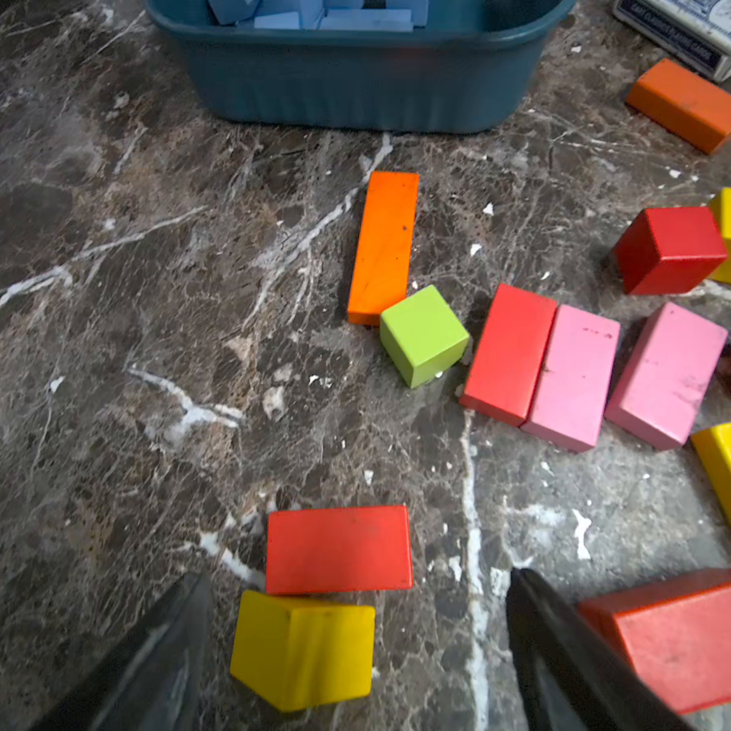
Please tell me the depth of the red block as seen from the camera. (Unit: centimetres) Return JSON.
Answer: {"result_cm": 16.8}
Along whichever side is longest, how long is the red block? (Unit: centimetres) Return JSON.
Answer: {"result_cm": 5.9}
